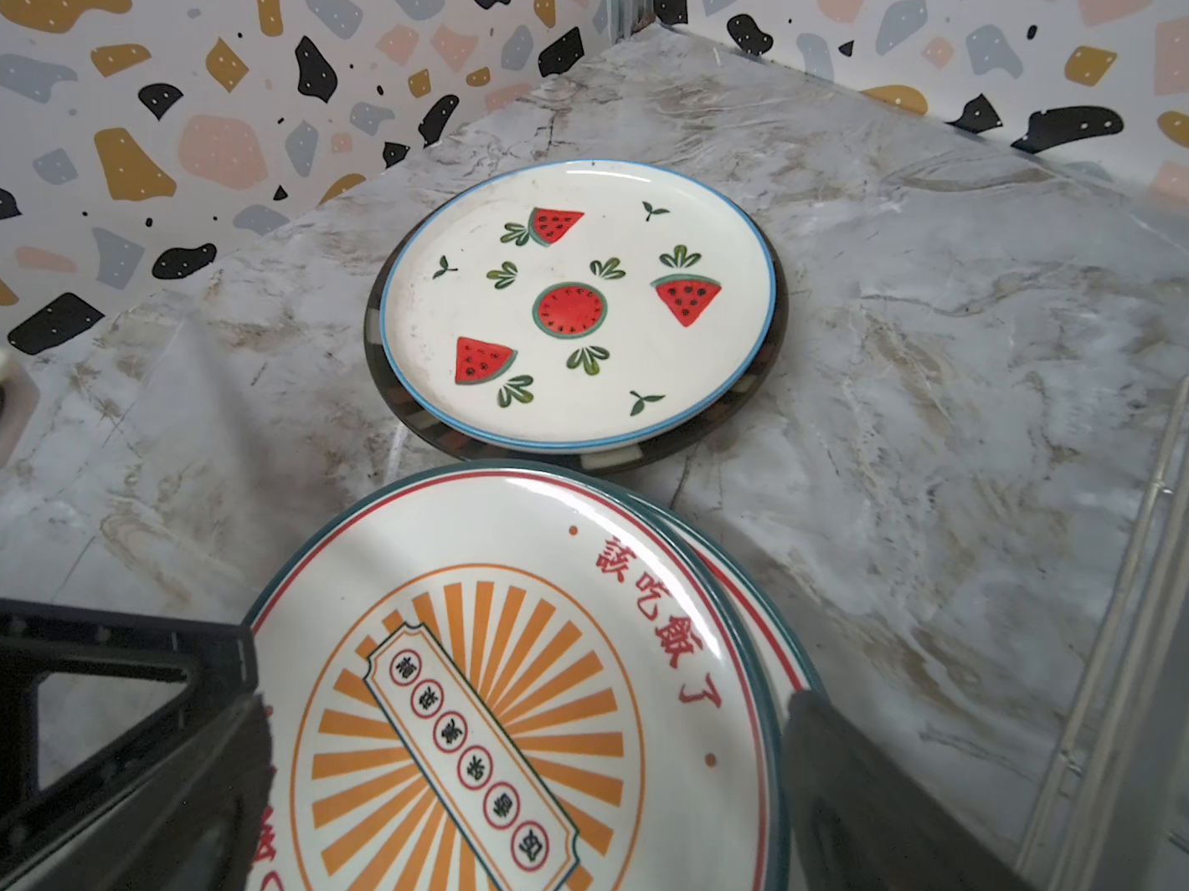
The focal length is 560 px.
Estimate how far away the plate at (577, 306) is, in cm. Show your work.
Real span ≈ 20.3 cm
Edge pixels: (381, 307), (774, 307)
Span in the image = 774 − 381 = 393 px
Distance = focal length × real span / span in the image = 560 × 20.3 / 393 = 28.9 cm
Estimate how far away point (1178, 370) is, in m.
0.261
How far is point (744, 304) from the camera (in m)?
0.280
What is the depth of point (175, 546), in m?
0.274
